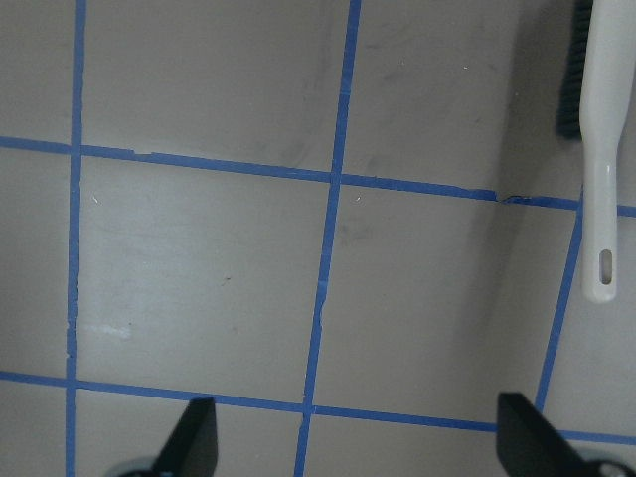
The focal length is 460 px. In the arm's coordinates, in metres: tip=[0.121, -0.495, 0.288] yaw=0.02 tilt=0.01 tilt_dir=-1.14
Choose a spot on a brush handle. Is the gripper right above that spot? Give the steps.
Brush handle: pixel (610, 55)
Spot straight below the gripper: (333, 265)
Error right in the picture ≈ 0.218 m
Error up in the picture ≈ 0.173 m
Picture right, in the arm's axes = (cos(yaw), sin(yaw)) = (cos(0.02), sin(0.02)) = (1.000, 0.020)
Picture up, in the arm's axes = (-sin(yaw), cos(yaw)) = (-0.020, 1.000)
Move = error right × picture right + error up × picture up = 0.218 × (1.000, 0.020) + 0.173 × (-0.020, 1.000) = (0.215, 0.177) m
New position = tip + move = (0.121, -0.495) + (0.215, 0.177) = (0.336, -0.318) m
Distance to move = √(0.215² + 0.177²) = 0.278 m
Lined up (within 0.02 m)? 0.278 ≥ 0.02, so no
